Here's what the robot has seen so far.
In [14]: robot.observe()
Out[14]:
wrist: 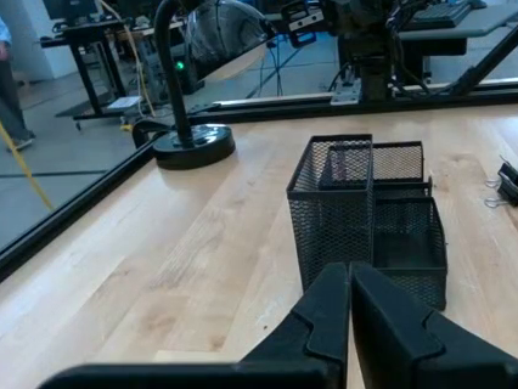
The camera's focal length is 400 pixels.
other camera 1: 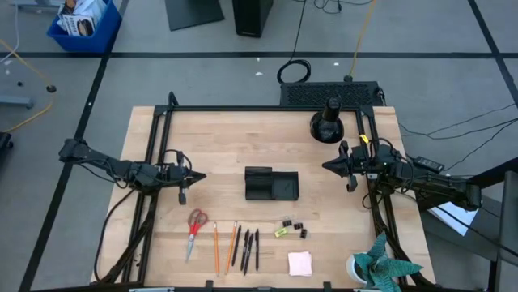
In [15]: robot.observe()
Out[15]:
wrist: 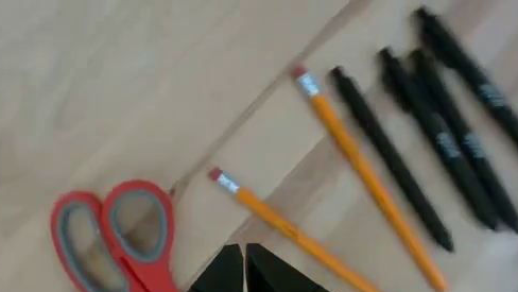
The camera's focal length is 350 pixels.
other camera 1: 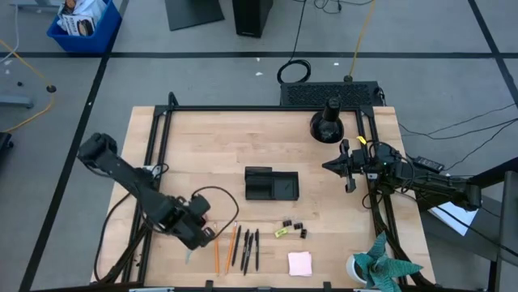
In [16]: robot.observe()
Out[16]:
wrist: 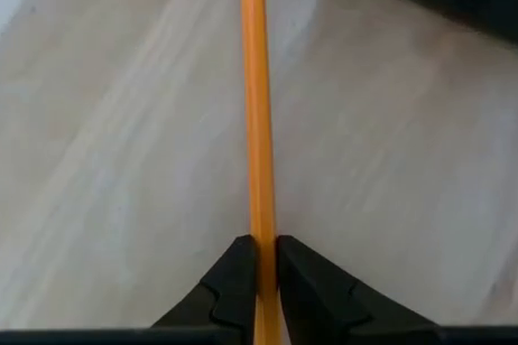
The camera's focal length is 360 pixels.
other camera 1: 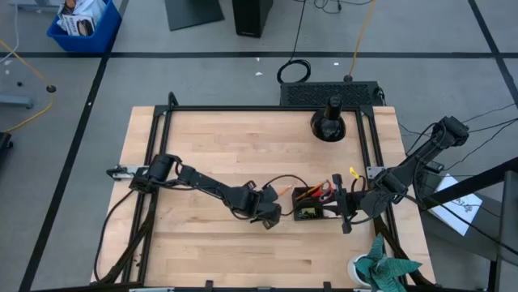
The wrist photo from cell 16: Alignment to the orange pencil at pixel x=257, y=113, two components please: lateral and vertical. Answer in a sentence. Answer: Shift it 0.1 inches left and 1.6 inches up.
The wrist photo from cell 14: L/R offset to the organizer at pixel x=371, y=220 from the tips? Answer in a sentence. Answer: It's 1.3 inches right.
